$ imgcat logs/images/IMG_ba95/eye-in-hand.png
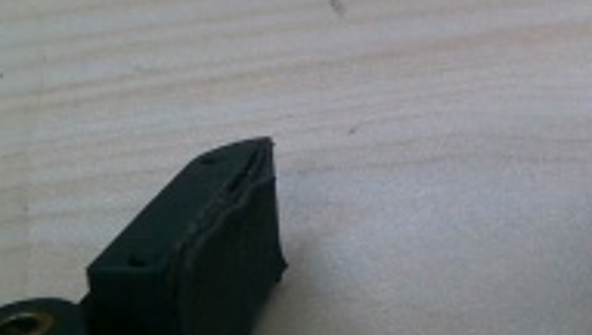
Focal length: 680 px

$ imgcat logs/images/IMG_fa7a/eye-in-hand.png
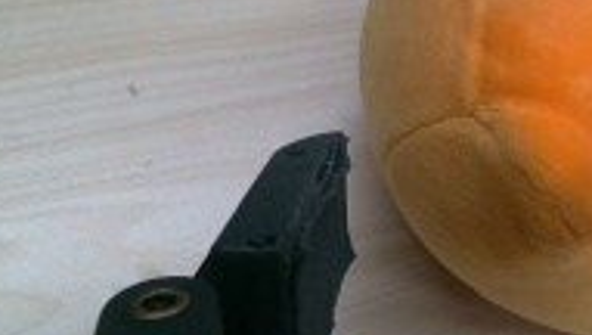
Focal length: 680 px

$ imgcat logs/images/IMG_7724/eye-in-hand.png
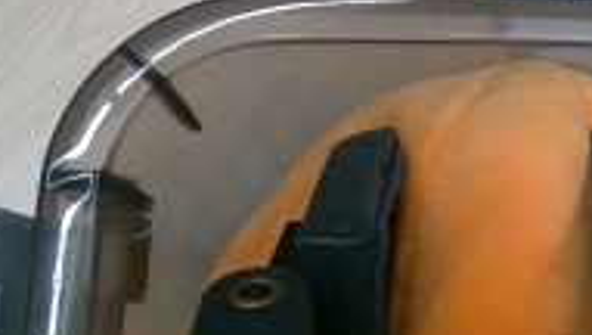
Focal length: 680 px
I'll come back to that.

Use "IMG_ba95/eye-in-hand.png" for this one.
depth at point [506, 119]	11 centimeters
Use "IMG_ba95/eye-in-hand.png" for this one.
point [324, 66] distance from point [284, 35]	1 centimeter
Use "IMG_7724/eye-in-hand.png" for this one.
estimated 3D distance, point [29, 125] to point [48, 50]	3 centimeters
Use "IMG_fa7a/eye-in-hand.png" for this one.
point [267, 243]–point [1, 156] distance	17 centimeters
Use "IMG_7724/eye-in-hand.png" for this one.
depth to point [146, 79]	11 centimeters
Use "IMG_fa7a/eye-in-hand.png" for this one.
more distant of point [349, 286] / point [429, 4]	point [349, 286]
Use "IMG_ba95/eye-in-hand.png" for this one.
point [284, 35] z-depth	13 centimeters
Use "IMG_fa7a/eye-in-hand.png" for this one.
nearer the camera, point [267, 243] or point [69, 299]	point [267, 243]
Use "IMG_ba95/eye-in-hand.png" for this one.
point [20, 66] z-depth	14 centimeters
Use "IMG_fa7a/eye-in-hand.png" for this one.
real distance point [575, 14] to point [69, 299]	15 centimeters
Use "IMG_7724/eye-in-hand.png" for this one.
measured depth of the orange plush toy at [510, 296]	8 centimeters
